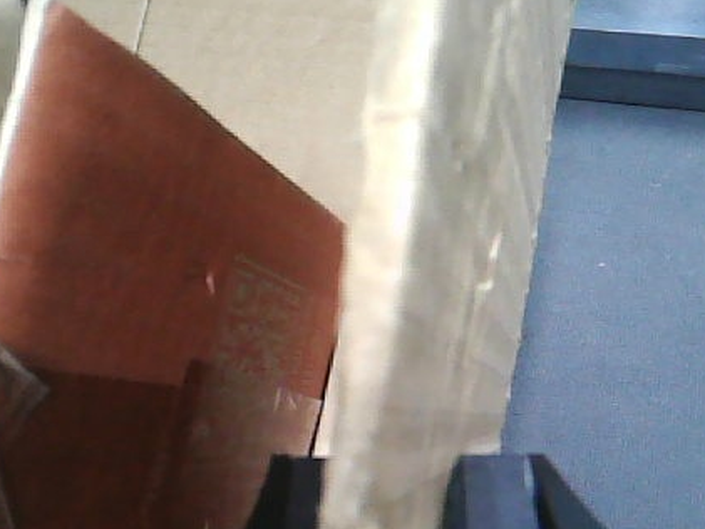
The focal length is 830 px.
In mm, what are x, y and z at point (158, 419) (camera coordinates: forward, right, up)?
(156, -36, -29)

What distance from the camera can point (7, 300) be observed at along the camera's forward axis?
0.112 meters

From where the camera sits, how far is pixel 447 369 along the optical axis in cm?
11.1

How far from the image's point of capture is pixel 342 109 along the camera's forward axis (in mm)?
298

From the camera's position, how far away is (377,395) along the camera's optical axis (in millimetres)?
81

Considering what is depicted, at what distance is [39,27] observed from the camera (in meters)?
0.118

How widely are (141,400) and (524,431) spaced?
455mm

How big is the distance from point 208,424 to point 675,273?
1.833ft

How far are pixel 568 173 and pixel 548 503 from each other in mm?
686

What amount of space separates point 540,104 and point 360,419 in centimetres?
9.8

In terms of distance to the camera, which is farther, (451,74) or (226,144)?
(226,144)

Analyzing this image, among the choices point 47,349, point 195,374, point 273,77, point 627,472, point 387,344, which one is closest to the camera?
point 387,344

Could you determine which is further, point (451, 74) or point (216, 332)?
point (216, 332)

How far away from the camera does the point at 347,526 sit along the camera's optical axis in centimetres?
8.1

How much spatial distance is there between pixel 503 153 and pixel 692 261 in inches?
23.23

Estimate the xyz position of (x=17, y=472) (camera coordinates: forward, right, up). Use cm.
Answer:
(11.8, -4.6, -2.9)

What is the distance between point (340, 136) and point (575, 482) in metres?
0.335

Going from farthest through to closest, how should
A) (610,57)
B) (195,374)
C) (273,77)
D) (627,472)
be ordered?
(610,57), (627,472), (273,77), (195,374)

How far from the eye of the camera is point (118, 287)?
0.135 metres

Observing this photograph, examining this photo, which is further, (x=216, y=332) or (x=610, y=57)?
(x=610, y=57)

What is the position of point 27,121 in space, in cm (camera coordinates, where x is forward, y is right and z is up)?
(11.5, -4.3, 1.9)

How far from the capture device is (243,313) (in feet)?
0.606

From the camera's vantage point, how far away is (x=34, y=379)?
4.67 inches
